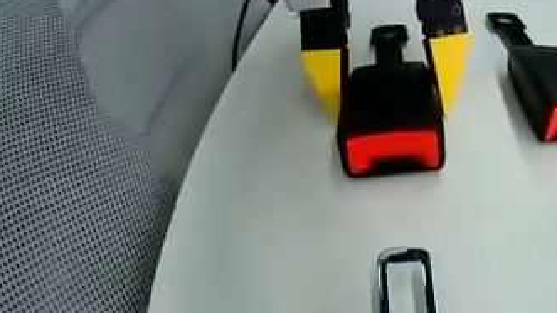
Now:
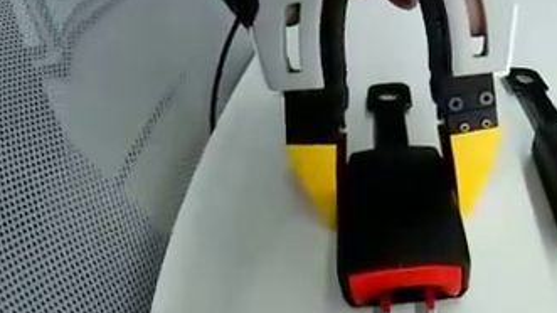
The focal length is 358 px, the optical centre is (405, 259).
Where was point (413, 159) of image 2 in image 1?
[405, 70]
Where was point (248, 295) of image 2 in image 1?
[262, 180]
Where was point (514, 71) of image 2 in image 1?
[495, 14]
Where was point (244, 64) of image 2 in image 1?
[261, 21]
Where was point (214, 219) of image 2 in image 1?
[235, 131]
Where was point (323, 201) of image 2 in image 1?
[329, 95]
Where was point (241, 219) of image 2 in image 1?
[258, 128]
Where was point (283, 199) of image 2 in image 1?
[295, 111]
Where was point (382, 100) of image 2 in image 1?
[384, 37]
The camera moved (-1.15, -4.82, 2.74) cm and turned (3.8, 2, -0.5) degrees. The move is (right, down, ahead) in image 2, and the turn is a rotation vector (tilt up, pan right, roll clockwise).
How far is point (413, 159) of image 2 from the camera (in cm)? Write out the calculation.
Same point in image 1: (405, 70)
Lens distortion: too large to triangulate
Depth: about 15.6 cm
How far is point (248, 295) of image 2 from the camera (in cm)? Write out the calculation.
Same point in image 1: (262, 180)
Lens distortion: too large to triangulate
Depth: about 15.3 cm
